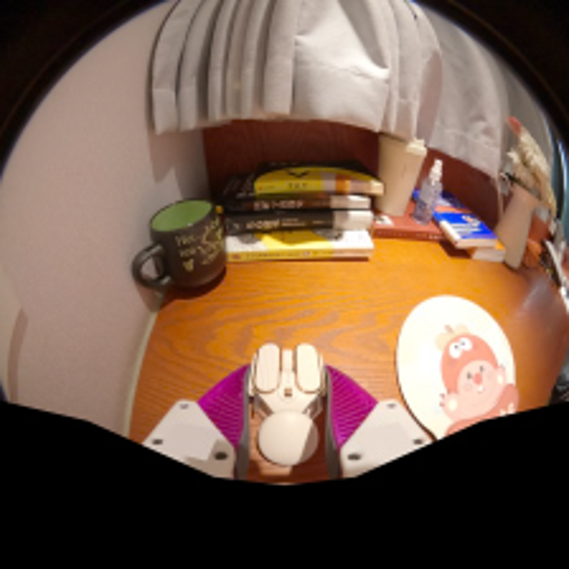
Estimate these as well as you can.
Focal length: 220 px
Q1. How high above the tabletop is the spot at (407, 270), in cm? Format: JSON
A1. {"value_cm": 0.0}

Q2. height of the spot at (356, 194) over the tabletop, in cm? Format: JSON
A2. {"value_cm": 7.7}

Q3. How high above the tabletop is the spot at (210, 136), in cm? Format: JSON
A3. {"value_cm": 15.7}

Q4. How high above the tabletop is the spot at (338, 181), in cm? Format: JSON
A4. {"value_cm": 9.3}

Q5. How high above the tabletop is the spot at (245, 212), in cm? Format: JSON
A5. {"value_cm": 5.4}

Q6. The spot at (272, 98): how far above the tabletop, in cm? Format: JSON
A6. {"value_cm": 21.6}

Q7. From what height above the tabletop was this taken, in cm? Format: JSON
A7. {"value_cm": 20.2}

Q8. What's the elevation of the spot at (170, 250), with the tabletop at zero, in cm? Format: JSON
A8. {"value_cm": 7.8}

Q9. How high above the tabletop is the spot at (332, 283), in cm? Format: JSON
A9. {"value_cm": 0.0}

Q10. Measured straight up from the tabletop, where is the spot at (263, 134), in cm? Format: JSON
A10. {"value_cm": 14.9}

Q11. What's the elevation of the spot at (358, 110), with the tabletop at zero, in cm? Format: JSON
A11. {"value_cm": 21.0}

